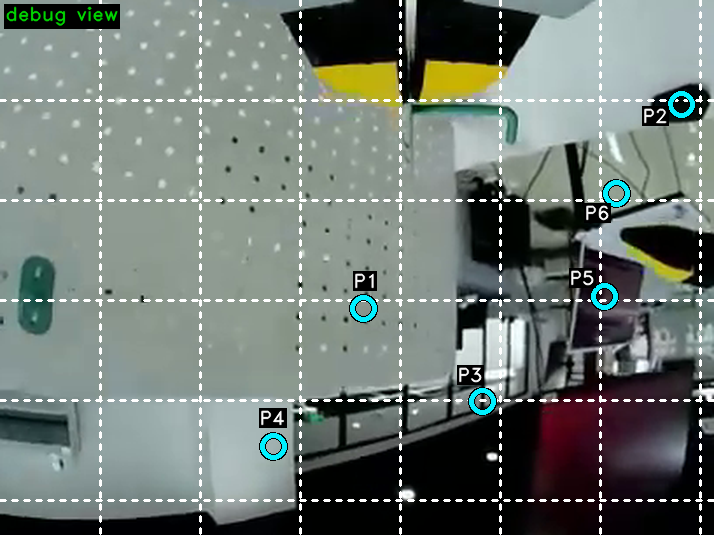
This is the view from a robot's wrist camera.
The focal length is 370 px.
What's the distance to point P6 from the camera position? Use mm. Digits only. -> 2257
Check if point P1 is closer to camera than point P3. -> yes
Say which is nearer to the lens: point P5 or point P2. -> point P2
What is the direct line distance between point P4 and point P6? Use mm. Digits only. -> 3249
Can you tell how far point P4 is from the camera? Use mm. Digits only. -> 2527
